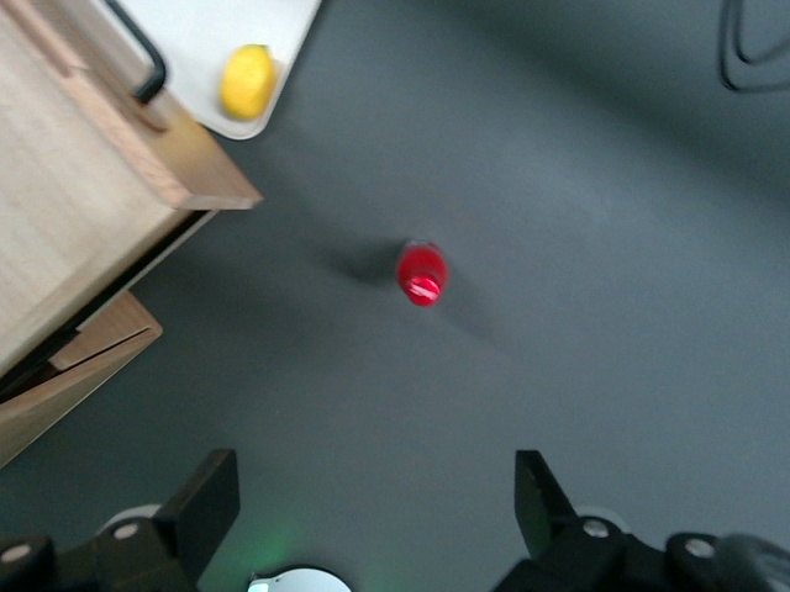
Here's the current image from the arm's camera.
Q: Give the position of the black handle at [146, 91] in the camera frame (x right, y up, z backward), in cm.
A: (-15.8, 12.7, -29.2)
